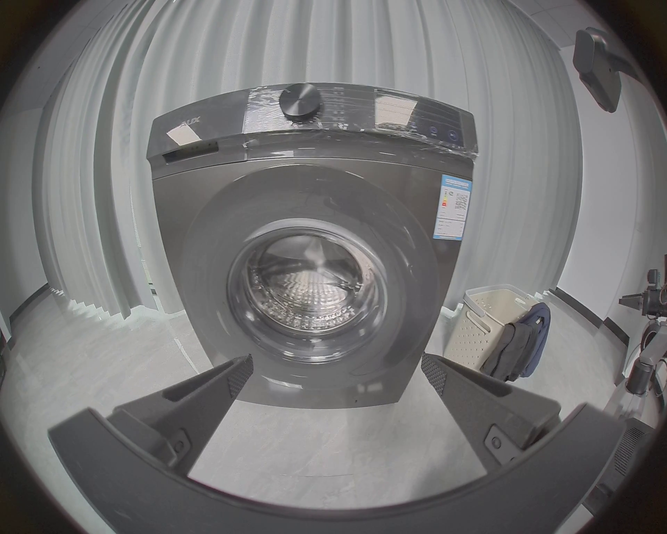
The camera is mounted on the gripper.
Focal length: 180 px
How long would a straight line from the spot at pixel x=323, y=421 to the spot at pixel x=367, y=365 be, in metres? approximately 0.349 m
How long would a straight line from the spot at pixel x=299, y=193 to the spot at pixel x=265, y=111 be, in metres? approximately 0.138 m
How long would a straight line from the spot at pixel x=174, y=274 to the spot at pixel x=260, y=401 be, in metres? approximately 0.492 m
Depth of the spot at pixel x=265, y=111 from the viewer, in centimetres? approximately 19.9 cm
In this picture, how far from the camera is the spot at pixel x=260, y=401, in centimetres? approximately 50.3 cm
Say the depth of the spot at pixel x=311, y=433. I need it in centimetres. approximately 45.3 cm
